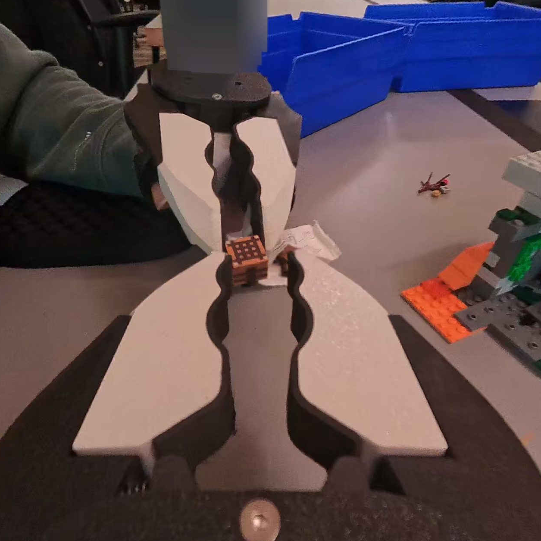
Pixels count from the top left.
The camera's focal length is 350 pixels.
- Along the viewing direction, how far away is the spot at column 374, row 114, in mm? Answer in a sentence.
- Looking through the camera, the spot at column 374, row 114 is about 541 millimetres away.
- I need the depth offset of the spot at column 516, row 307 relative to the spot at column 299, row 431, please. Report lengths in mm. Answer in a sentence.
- The front-to-back separation from the spot at column 299, row 431 back to the spot at column 516, row 307 is 173 millimetres.
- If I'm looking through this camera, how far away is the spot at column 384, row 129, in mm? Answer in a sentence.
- From the lens, the spot at column 384, row 129 is about 498 millimetres away.
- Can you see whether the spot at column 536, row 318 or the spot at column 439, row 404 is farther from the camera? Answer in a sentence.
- In terms of distance to the camera, between the spot at column 536, row 318 and the spot at column 439, row 404 the larger belongs to the spot at column 536, row 318.
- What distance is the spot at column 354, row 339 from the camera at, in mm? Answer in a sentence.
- The camera sees the spot at column 354, row 339 at a depth of 87 millimetres.
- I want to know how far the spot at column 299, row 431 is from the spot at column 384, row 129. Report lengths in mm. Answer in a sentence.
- Measured in 3D, the distance from the spot at column 299, row 431 to the spot at column 384, row 129 is 507 millimetres.
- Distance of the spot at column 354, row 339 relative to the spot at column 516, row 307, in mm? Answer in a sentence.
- As the crow flies, the spot at column 516, row 307 to the spot at column 354, row 339 is 220 millimetres.
